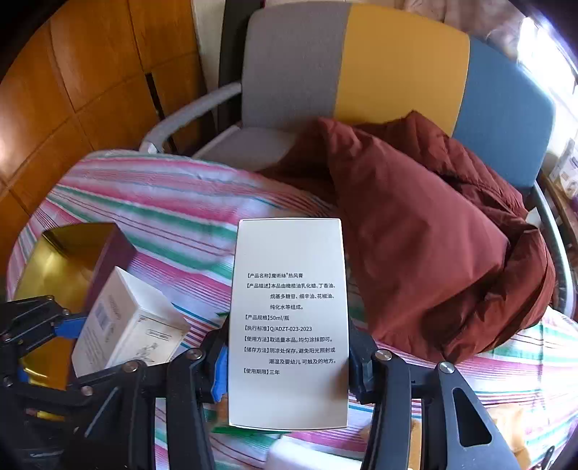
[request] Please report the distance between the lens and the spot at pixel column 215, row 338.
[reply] approx. 8.8 centimetres
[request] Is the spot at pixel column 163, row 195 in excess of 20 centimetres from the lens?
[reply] yes
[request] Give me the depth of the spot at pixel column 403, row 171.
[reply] approx. 18.5 centimetres
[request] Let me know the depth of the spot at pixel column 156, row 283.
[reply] approx. 22.6 centimetres
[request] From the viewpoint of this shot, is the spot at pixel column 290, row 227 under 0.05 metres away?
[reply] no
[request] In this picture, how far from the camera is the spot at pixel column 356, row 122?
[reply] approx. 61.9 centimetres
